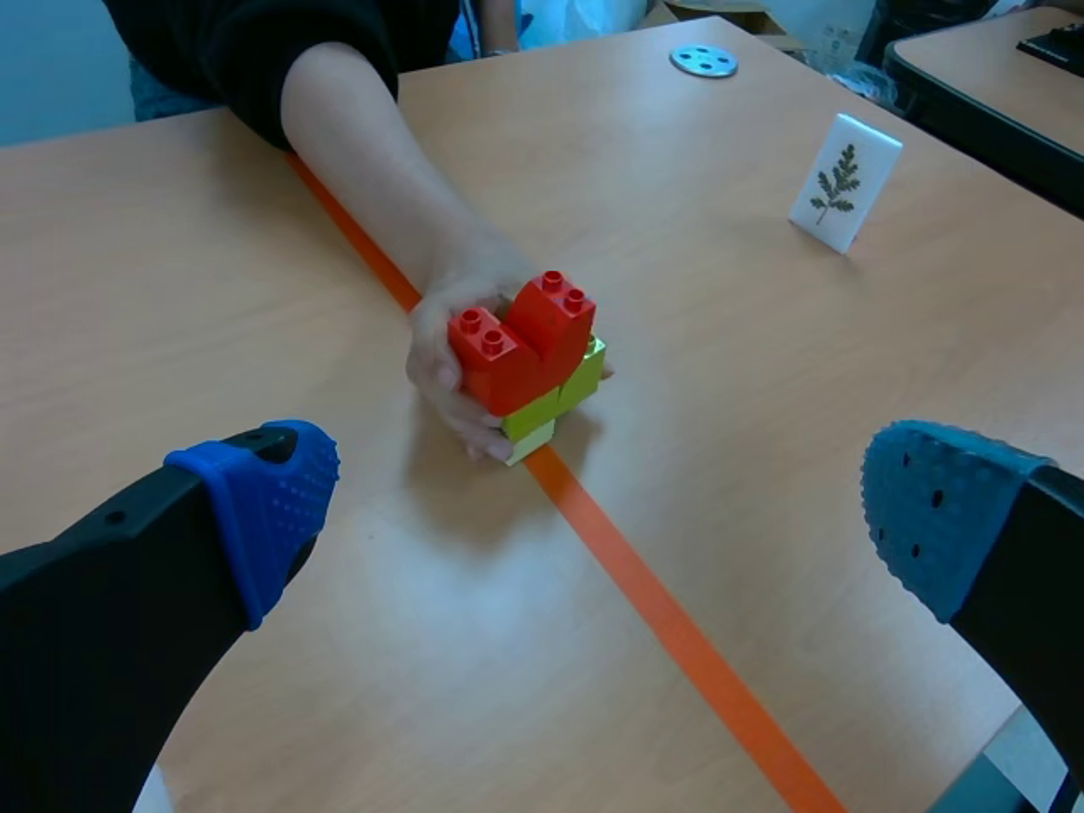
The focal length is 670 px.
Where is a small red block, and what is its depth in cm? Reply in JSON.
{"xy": [502, 368], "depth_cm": 30.3}
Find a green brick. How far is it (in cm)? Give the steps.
Pixel: (581, 385)
Opposite edges: (564, 411), (605, 345)
Size in pixels = √((605 - 564)² + (411 - 345)²) = 78 px
Actual size ≈ 4.3 cm
Depth = focal length · actual size / size in pixels = 670 · 4.3 / 78 = 36.9 cm
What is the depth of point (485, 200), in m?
0.531
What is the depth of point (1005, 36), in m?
0.894
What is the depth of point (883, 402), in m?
0.439
